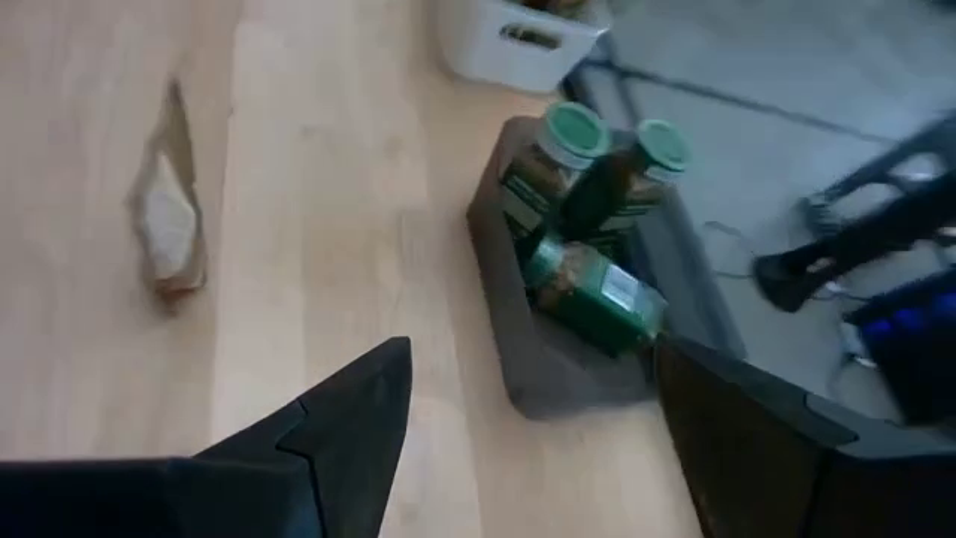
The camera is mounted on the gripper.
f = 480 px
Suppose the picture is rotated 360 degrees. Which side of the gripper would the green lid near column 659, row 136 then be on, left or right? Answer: Right.
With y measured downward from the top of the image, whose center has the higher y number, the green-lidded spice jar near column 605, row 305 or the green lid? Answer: The green-lidded spice jar.
